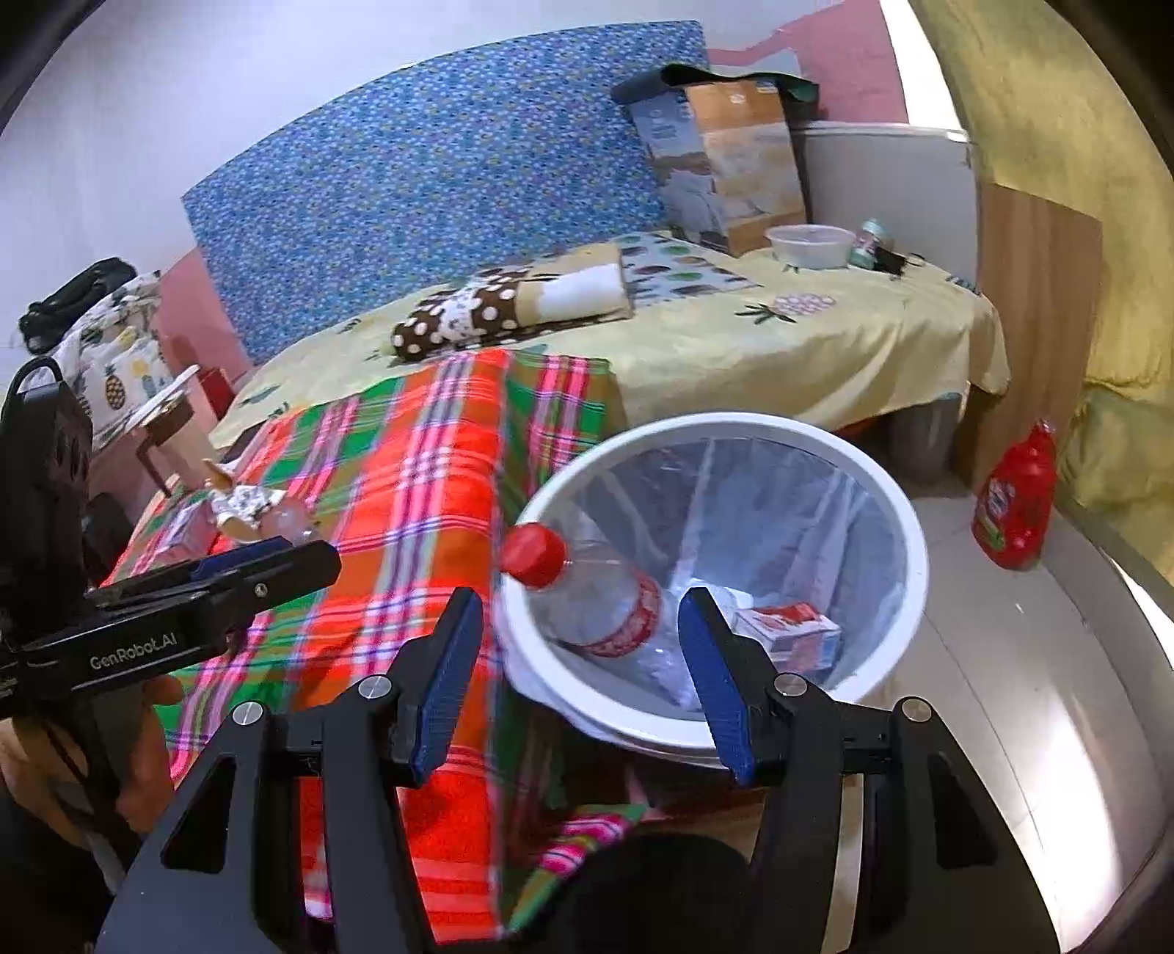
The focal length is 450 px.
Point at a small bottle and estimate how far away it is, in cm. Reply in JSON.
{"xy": [593, 601], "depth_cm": 22.3}
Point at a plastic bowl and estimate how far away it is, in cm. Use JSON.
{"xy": [805, 246], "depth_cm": 82.4}
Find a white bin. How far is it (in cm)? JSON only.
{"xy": [772, 478], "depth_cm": 31.7}
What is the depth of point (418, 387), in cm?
49.5
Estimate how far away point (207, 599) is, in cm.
9.8
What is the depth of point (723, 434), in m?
0.32
